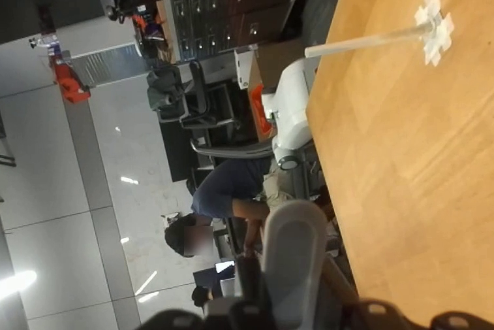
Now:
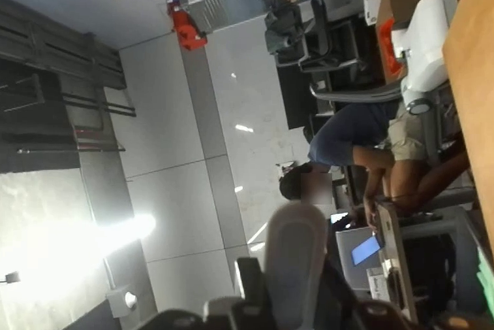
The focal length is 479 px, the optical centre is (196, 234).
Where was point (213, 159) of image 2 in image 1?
[98, 210]
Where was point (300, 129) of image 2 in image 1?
[183, 181]
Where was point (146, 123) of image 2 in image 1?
[27, 174]
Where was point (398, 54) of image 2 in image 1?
[268, 115]
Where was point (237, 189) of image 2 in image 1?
[124, 240]
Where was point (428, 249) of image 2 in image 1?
hidden
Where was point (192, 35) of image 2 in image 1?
[75, 88]
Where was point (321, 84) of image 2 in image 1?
[201, 140]
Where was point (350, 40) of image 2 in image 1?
[226, 101]
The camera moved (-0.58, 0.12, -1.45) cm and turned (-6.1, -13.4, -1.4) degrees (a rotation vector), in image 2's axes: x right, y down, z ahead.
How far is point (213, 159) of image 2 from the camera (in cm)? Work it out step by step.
Match in image 1: (98, 210)
Lens distortion: small
Corrected for the turn = (98, 210) rotated by (6.1, 13.4, 1.4) degrees = (212, 158)
Shift in x = 212 − 213 = -1 px, too small to triangulate
Depth ≈ 530.9 cm
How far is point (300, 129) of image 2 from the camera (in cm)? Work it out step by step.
Match in image 1: (183, 181)
Lens distortion: small
Corrected for the turn = (183, 181) rotated by (6.1, 13.4, 1.4) degrees = (299, 128)
Shift in x = 299 − 300 = -1 px, too small to triangulate
Depth ≈ 489.6 cm
